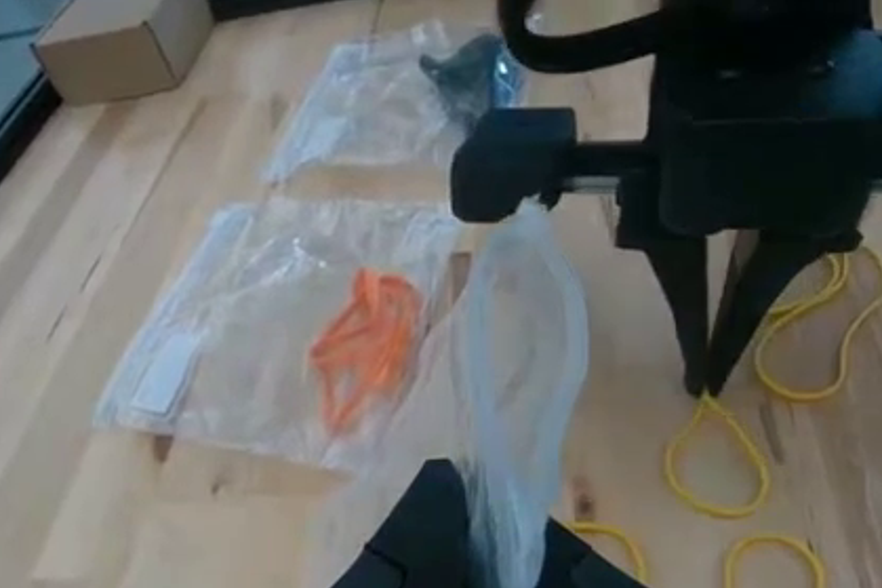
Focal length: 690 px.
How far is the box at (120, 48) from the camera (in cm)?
51.2
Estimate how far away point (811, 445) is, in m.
0.246
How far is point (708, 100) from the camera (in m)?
0.176
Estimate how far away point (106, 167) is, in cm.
48.1
